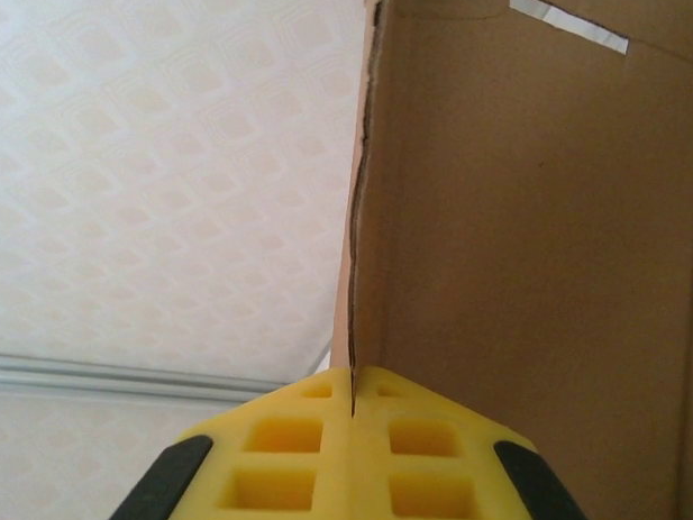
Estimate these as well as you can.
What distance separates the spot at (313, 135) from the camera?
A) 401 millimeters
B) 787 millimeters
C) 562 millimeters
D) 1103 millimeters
A
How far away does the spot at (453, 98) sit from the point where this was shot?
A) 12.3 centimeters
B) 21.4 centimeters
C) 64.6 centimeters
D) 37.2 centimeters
A
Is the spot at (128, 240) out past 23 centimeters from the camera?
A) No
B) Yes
B
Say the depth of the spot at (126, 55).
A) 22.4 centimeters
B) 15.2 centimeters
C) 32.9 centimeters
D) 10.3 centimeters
C
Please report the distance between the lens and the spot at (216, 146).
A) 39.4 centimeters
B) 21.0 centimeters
A
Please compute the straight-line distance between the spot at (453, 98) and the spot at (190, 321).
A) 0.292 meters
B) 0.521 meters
B
